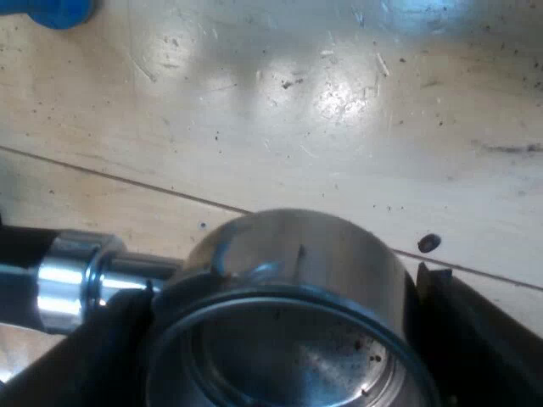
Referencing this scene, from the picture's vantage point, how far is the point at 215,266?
96 mm

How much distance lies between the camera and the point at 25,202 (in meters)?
0.385

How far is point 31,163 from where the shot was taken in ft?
1.204

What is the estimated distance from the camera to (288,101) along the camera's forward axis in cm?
27.9

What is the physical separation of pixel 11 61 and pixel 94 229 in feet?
0.400

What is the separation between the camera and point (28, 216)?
391 millimetres

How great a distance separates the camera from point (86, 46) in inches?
12.25

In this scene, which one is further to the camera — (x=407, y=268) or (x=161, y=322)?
(x=407, y=268)

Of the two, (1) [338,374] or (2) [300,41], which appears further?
(2) [300,41]

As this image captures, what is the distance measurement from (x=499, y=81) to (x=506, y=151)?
34 millimetres

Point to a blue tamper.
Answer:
(58, 10)

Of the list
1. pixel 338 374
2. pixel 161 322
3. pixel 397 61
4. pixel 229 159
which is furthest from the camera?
pixel 229 159

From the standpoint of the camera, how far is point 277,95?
11.04 inches

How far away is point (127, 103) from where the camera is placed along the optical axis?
318mm

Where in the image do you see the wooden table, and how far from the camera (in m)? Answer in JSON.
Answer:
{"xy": [280, 110], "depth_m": 0.284}

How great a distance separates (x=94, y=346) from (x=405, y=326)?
5.4 centimetres

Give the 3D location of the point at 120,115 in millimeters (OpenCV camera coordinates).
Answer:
(-99, -60, 324)

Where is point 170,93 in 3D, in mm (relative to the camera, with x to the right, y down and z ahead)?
(-63, -70, 304)

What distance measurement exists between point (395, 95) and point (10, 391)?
0.742 feet
